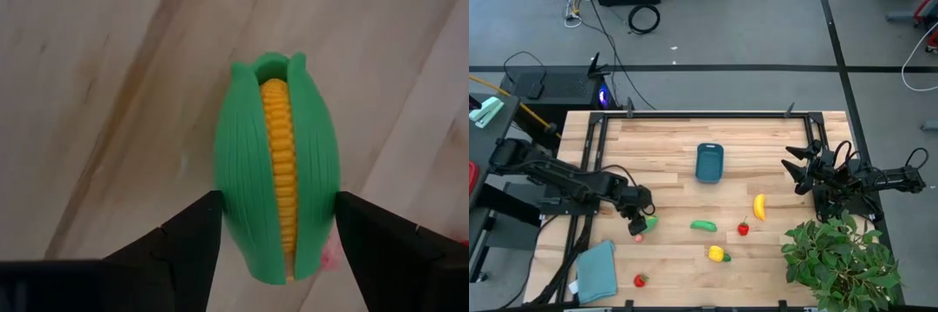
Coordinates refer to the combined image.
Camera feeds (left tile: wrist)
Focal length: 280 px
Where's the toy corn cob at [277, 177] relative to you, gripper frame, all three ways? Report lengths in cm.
0.2 to the left / 1.6 up / 0.7 back
